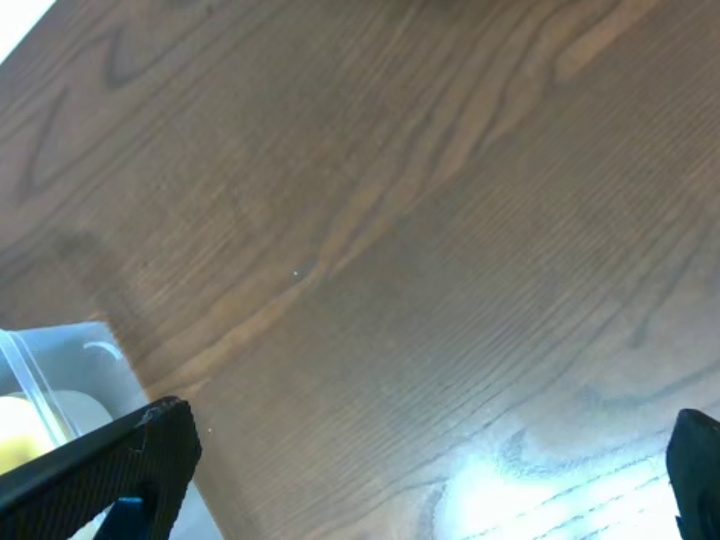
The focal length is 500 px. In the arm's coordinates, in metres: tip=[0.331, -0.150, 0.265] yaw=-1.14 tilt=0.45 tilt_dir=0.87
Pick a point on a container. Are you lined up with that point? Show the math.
Container: at (58, 365)
Going straight down, the gripper lands at: (503, 301)
Gap right in the image ≈ -0.340 m
Gap up in the image ≈ -0.053 m
Image right, in the arm's axes = (cos(yaw), sin(yaw)) = (cos(-1.14), sin(-1.14)) = (0.418, -0.909)
Image up, in the arm's axes = (-sin(yaw), cos(yaw)) = (0.909, 0.418)
Move = gap right × image right + gap up × image up = -0.340 × (0.418, -0.909) + (-0.053) × (0.909, 0.418) = (-0.190, 0.287) m
New position = tip + move = (0.331, -0.150) + (-0.190, 0.287) = (0.141, 0.137) m
Distance to move = √((-0.190)² + 0.287²) = 0.344 m
Lined up (within 0.02 m)? 0.344 ≥ 0.02, so no
